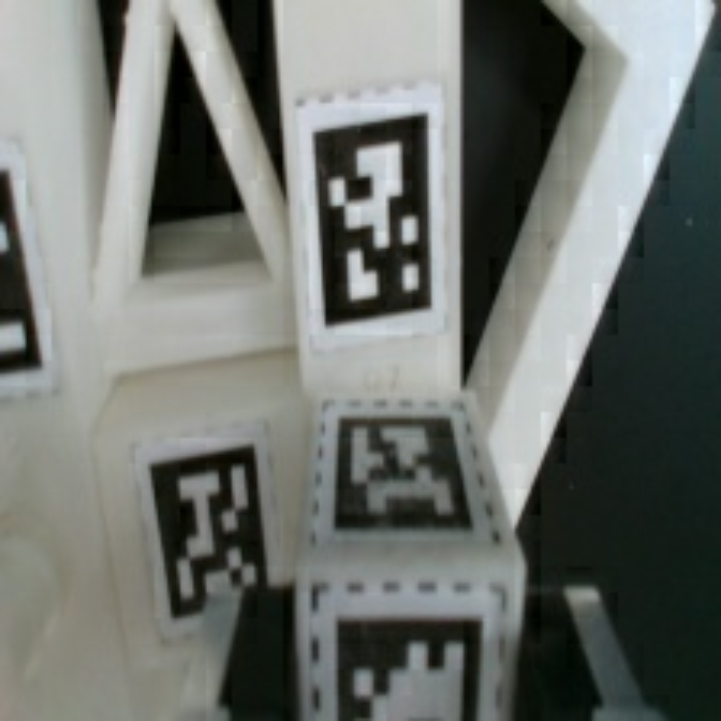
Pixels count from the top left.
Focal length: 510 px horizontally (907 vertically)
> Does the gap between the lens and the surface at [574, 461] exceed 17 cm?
Yes.
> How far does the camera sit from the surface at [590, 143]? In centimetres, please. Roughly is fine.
Maybe 16 cm.
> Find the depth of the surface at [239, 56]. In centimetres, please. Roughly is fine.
Depth: 17 cm.
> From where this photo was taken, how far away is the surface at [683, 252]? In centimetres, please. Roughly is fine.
About 20 cm from the camera.
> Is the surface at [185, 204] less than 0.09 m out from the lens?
No.
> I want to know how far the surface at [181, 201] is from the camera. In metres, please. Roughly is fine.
The depth is 0.18 m.
